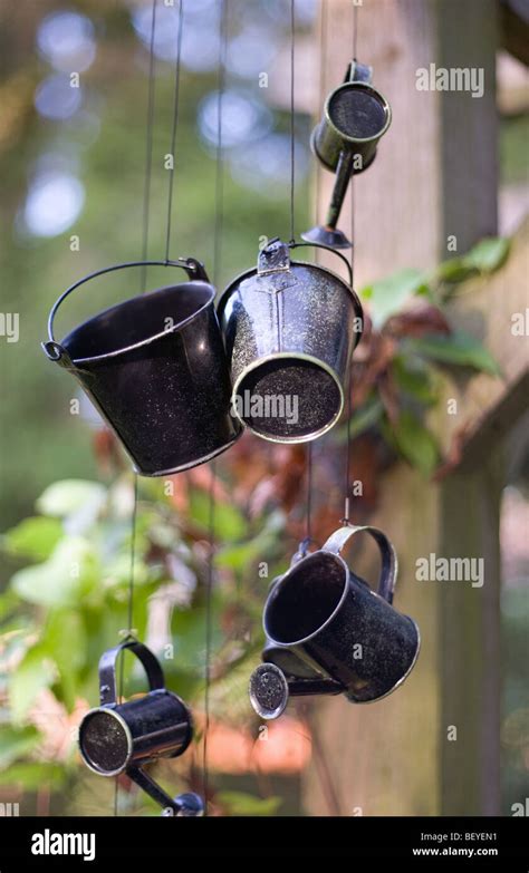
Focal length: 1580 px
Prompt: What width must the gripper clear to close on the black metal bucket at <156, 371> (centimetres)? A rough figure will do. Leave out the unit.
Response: 5

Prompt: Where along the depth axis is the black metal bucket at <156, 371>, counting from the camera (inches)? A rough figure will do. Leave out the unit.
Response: 22

